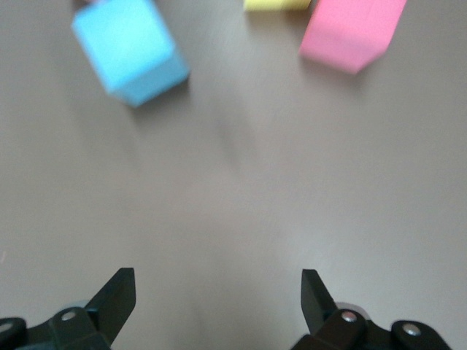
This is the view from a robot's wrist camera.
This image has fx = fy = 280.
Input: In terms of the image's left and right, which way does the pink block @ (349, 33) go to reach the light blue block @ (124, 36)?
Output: Left
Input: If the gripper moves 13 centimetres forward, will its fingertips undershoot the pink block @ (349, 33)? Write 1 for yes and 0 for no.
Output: 0
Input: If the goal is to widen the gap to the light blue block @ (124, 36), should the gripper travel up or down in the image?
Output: Down
